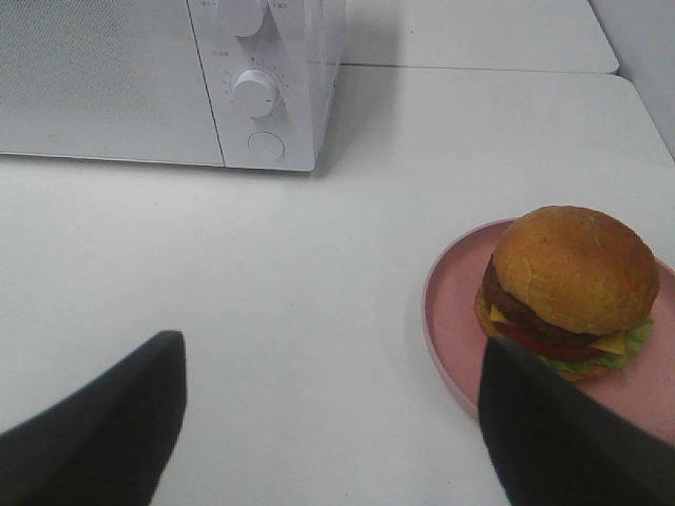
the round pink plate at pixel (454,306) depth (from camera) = 0.413m.
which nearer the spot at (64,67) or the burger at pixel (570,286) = The burger at pixel (570,286).
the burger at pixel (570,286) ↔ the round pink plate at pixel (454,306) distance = 0.109m.
